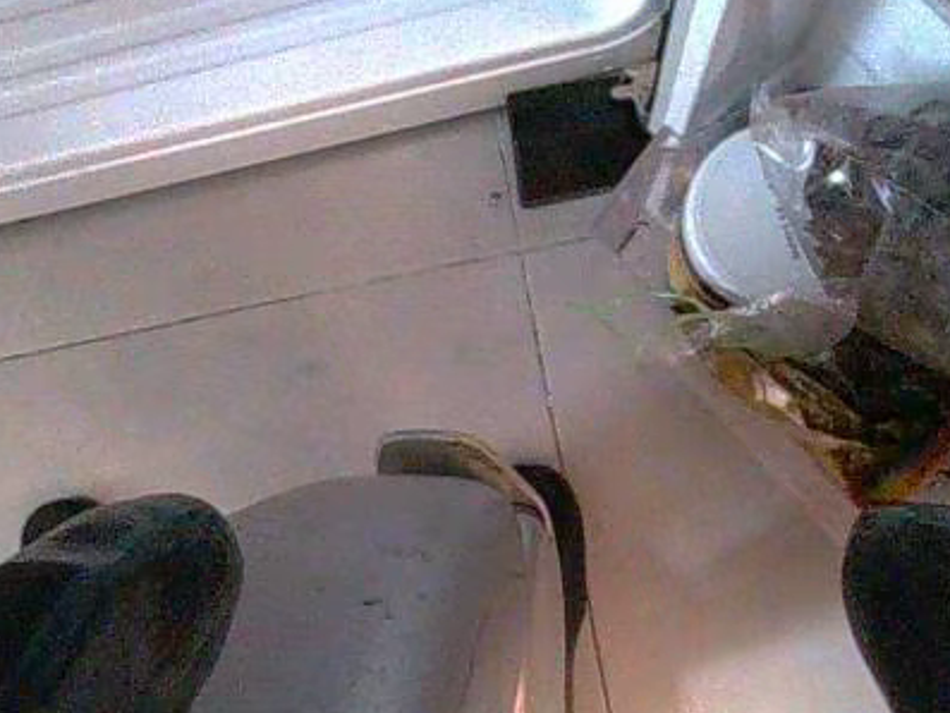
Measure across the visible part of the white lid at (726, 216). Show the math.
Physical size ≈ 6.4 cm
Edge pixels: (701, 163), (765, 297)
Size in pixels = √((765 - 701)² + (297 - 163)²) = 148 px
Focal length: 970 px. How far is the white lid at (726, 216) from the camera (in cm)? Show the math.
Distance = focal length · physical size / size in pixels = 970 · 6.4 / 148 = 41.9 cm
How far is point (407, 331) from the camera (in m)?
0.606
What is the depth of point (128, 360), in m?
0.619
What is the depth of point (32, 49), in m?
0.545
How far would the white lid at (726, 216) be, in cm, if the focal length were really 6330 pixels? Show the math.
Distance = focal length · physical size / size in pixels = 6330 · 6.4 / 148 = 273.7 cm
